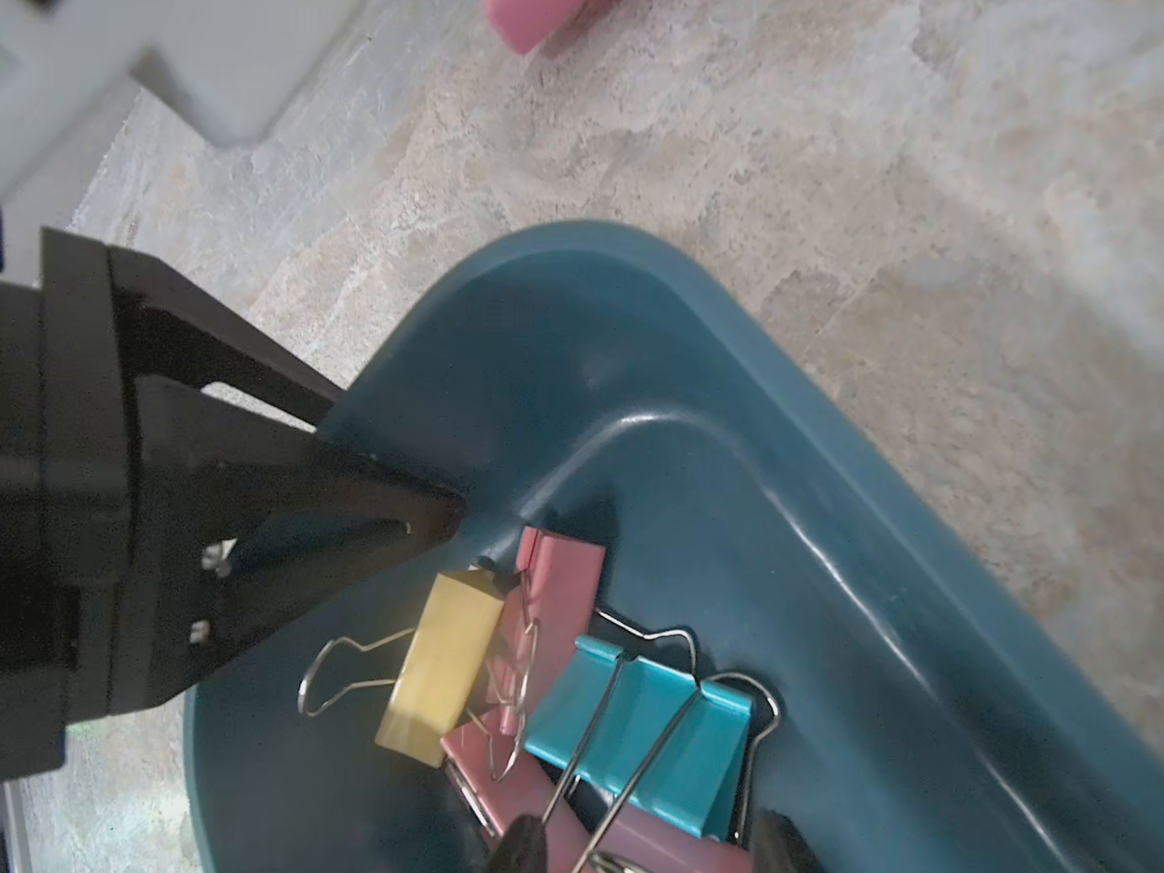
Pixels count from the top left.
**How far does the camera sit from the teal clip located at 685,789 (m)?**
approximately 0.129m

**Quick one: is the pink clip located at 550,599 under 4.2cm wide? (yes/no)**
yes

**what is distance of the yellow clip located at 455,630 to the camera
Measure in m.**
approximately 0.161m

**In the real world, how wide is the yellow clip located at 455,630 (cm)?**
approximately 2.1cm

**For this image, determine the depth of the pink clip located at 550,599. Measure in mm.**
approximately 153mm

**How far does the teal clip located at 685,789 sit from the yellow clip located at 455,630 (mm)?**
approximately 76mm

